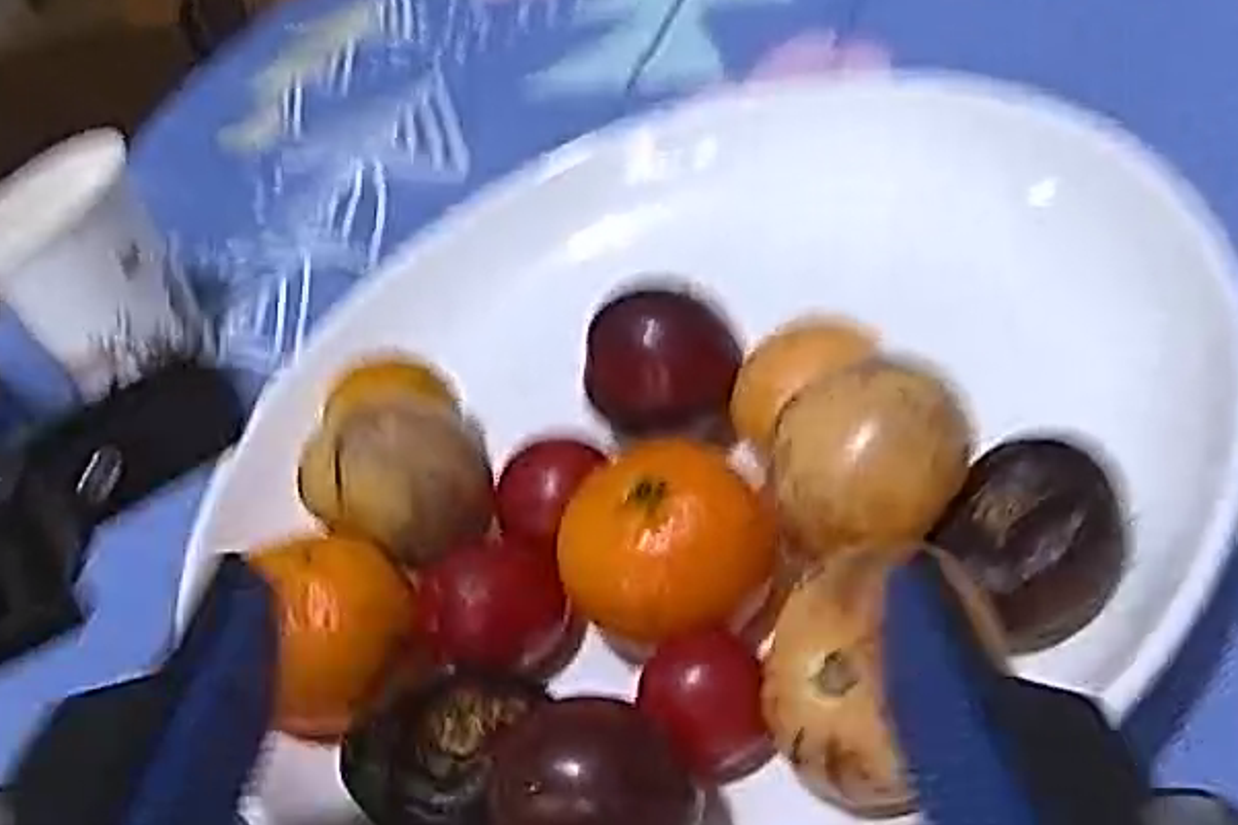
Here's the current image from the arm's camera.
The plate near (1006, 233) is the destination. Which way should the orange fruit near (663, 540) be pushed: left or right? Answer in JSON. Answer: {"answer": "right"}
Someone wants to drag the plate near (1006, 233) to the small red fruit near (698, 688). Do they drag it right or left in the picture? Answer in JSON. Answer: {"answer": "left"}
Should the orange fruit near (663, 540) go down or up in the frame in order to reach the small red fruit near (698, 688)? Answer in JSON. Answer: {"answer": "down"}
Is the orange fruit near (663, 540) under 10 centimetres wide? Answer in JSON. Answer: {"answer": true}
Direction in the image for moving the small red fruit near (698, 688) to the plate near (1006, 233)? Answer up or down. Answer in JSON. Answer: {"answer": "up"}
